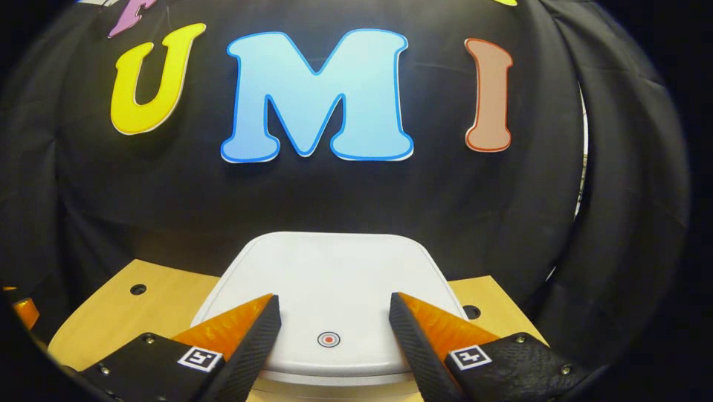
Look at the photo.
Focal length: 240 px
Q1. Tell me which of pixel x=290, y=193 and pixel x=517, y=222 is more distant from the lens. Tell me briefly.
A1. Comparing pixel x=290, y=193 with pixel x=517, y=222, the object at greater depth is pixel x=517, y=222.

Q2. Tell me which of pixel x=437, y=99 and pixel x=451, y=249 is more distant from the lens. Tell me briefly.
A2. Comparing pixel x=437, y=99 with pixel x=451, y=249, the object at greater depth is pixel x=451, y=249.

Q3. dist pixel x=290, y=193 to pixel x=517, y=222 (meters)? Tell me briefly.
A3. The distance of pixel x=290, y=193 from pixel x=517, y=222 is about 0.573 m.

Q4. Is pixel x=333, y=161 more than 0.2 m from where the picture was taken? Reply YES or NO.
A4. YES

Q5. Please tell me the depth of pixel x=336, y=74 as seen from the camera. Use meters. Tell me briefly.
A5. The distance from the camera to pixel x=336, y=74 is 0.357 m.

